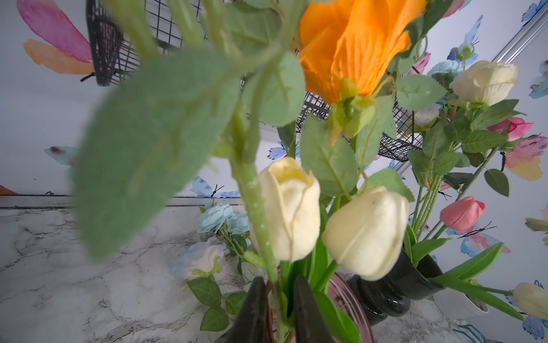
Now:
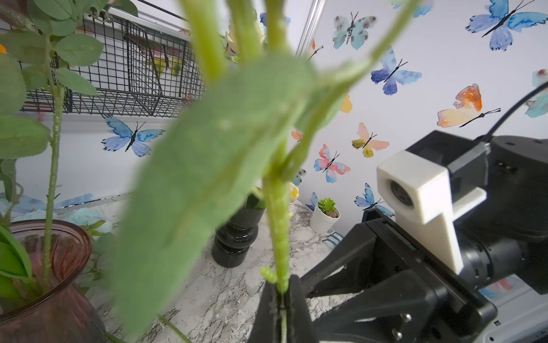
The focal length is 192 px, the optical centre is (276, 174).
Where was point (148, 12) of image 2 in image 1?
hidden
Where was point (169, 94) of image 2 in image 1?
hidden
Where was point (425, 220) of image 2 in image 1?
out of view
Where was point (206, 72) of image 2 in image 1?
moved
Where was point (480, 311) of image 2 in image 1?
out of view
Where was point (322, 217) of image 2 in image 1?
[463, 301]
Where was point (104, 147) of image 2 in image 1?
[268, 155]
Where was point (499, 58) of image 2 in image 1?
out of view
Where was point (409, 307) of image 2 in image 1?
out of view
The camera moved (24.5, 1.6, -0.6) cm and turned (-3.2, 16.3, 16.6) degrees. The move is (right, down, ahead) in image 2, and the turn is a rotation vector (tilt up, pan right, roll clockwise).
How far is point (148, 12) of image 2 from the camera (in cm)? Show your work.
In image 1: hidden, so can't triangulate
Estimated depth ≈ 37.9 cm
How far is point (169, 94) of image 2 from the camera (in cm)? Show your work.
In image 1: hidden, so can't triangulate
Estimated depth ≈ 49.0 cm
